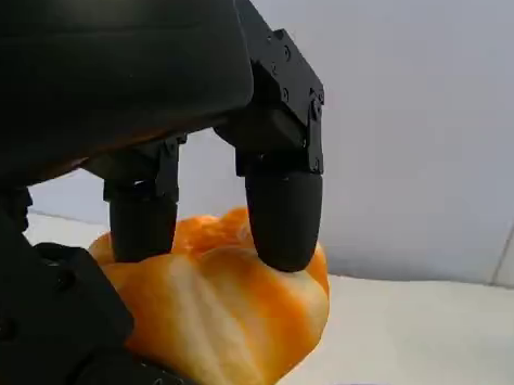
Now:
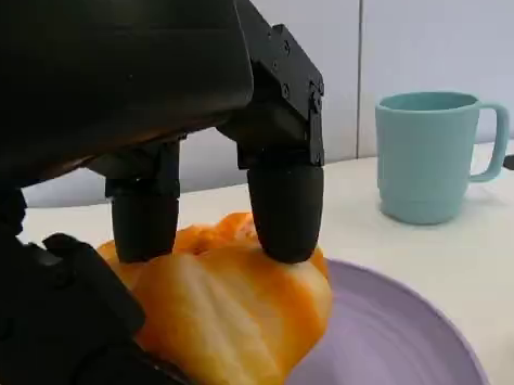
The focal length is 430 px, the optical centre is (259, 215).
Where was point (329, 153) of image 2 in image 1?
[463, 272]
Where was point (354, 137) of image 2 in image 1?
[495, 263]
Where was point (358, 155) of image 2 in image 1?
[495, 282]
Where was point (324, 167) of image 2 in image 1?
[459, 288]
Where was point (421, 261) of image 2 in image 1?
out of view
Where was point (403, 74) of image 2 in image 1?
out of view
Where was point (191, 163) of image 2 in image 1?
[324, 244]
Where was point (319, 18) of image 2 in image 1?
[500, 145]
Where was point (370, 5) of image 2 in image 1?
out of view
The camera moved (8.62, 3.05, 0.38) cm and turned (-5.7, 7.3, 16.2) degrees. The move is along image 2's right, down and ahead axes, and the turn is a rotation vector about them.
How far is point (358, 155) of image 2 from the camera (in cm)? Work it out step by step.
Match in image 1: (495, 282)
Lens distortion: small
Corrected for the turn = (495, 282) rotated by (5.7, -7.3, -16.2) degrees = (431, 180)
Disparity in x = 431 - 358 = 73 px
Pixels from centre = 431 - 259 = 172 px
Depth = (focal length * move right - pixels from centre * move ahead) / disparity = (430 * 8.62 - 172 * 0.38) / 73 = (3706.6 - 65.36) / 73 = 3641.24 / 73 = 49.9 cm
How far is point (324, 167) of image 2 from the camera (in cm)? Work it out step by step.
Match in image 1: (459, 288)
Lens distortion: small
Corrected for the turn = (459, 288) rotated by (5.7, -7.3, -16.2) degrees = (401, 195)
Disparity in x = 401 - 324 = 77 px
Pixels from centre = 401 - 259 = 142 px
Depth = (focal length * move right - pixels from centre * move ahead) / disparity = (430 * 8.62 - 142 * 0.38) / 77 = (3706.6 - 53.96) / 77 = 3652.64 / 77 = 47.4 cm
